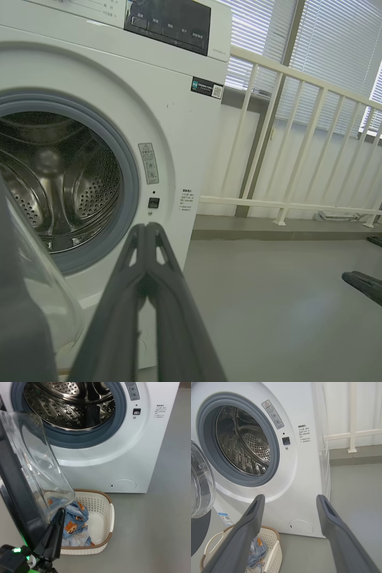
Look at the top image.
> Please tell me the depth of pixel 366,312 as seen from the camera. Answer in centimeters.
113.8 cm
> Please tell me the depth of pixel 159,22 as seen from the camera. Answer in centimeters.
38.7 cm
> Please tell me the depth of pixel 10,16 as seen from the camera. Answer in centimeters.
29.5 cm
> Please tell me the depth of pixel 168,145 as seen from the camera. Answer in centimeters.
46.2 cm
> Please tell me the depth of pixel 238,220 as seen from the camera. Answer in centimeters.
165.7 cm
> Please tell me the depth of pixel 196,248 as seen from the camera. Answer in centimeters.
137.6 cm
